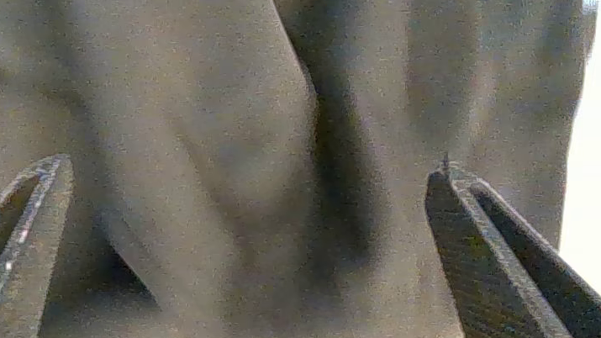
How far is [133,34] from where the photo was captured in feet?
0.642

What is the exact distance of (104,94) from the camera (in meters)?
0.195

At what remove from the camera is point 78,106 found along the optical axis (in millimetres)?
195

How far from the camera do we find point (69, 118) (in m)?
0.195

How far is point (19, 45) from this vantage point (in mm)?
179

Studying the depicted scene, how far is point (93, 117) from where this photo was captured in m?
0.196

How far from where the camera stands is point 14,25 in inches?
6.98

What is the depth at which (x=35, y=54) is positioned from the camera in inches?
7.21
